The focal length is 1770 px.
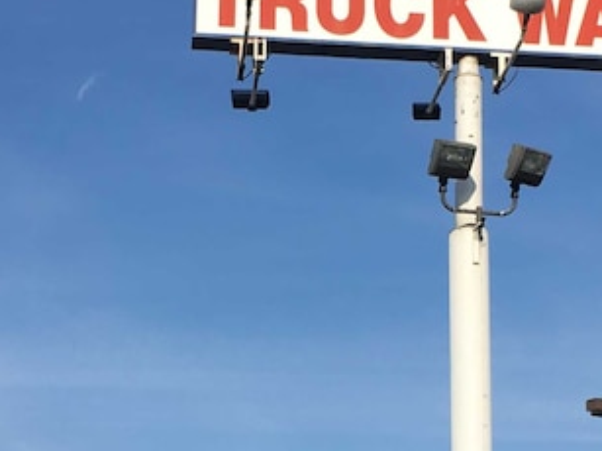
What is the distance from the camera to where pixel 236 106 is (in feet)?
65.7

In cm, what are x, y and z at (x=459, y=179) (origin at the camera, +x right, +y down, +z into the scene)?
(167, -48, 1865)

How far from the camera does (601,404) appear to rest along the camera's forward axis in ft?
152

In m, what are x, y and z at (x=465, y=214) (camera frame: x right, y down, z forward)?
(1.77, -0.12, 19.00)

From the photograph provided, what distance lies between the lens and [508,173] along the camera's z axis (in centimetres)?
1826

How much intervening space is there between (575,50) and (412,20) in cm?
190

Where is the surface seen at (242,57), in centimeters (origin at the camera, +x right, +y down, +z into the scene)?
(-66, -188, 1983)

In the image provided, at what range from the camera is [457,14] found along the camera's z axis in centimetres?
2010

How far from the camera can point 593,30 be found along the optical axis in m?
20.3

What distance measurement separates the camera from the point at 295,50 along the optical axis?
20192 millimetres

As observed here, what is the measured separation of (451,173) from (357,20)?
275cm

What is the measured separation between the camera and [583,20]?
66.5 feet

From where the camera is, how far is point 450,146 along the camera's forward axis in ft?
58.8

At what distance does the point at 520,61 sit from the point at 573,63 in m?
0.65

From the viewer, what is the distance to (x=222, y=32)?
64.8 ft
